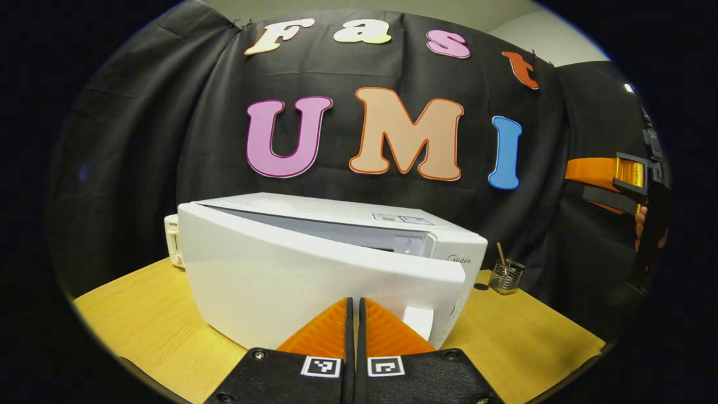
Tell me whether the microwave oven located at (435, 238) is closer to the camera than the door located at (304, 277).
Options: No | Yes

No

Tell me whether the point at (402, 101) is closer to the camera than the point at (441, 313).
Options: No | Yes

No

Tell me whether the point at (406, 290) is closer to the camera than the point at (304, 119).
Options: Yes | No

Yes

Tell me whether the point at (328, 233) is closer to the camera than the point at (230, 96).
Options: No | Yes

Yes

